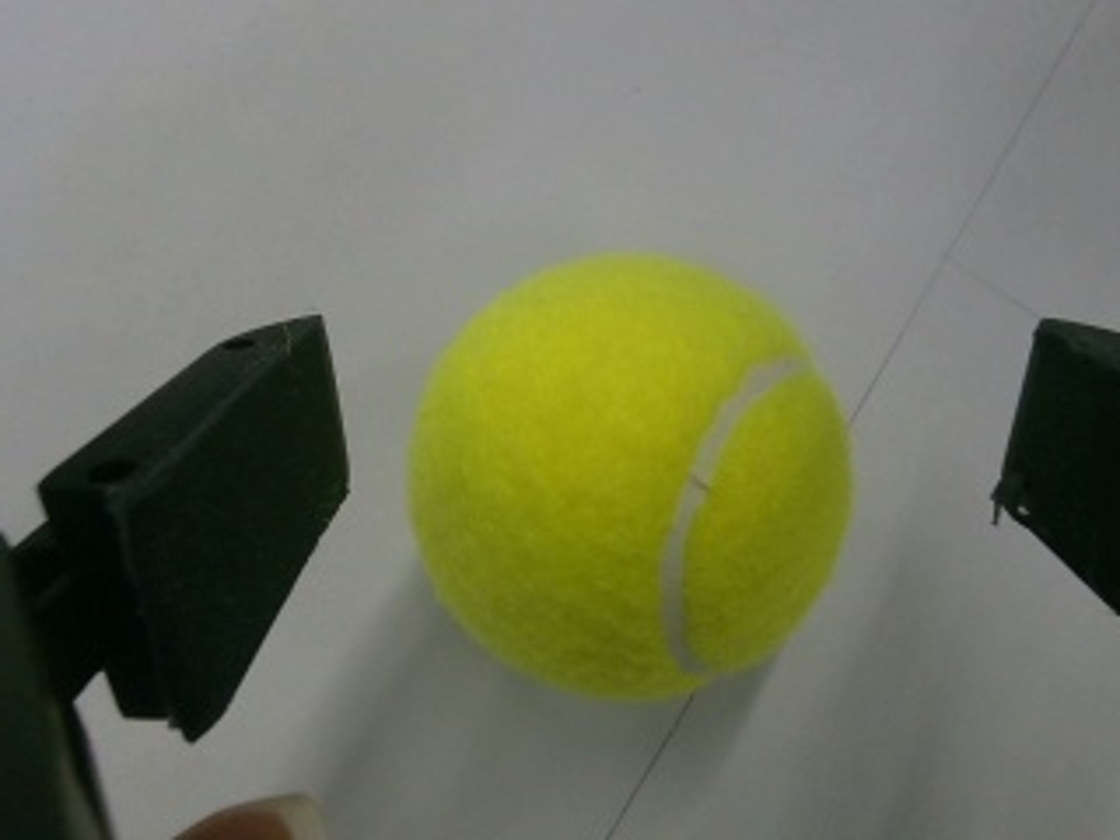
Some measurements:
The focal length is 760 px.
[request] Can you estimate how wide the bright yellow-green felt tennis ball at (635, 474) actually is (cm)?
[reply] ~6.0 centimetres
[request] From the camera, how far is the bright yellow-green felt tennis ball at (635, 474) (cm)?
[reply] ~8.6 centimetres
